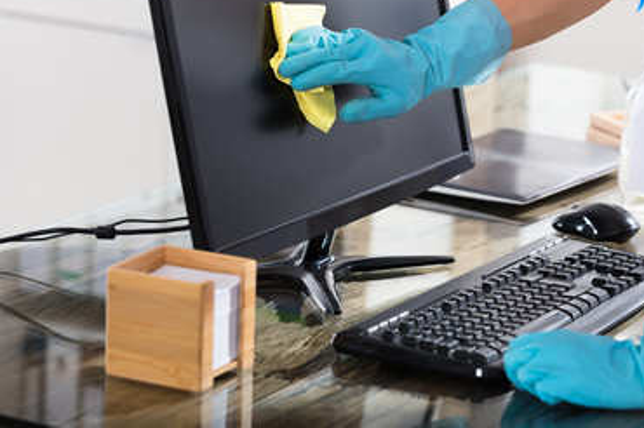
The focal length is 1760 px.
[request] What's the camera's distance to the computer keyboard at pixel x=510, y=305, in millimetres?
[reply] 1675 millimetres.
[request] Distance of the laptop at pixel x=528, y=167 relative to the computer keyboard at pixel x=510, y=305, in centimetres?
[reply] 54.2 centimetres.
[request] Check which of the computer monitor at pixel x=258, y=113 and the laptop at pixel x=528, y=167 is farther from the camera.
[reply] The laptop.
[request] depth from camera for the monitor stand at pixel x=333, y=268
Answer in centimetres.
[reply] 179.5 centimetres.
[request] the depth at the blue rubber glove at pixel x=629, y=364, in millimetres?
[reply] 1528 millimetres.
